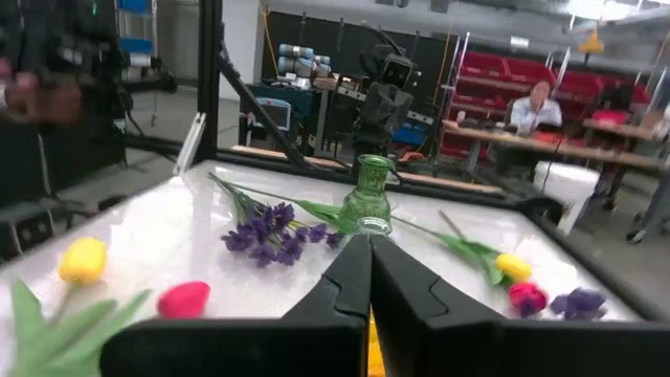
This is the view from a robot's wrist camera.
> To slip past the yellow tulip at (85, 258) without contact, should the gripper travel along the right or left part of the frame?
right
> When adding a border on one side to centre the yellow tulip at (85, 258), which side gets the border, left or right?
left
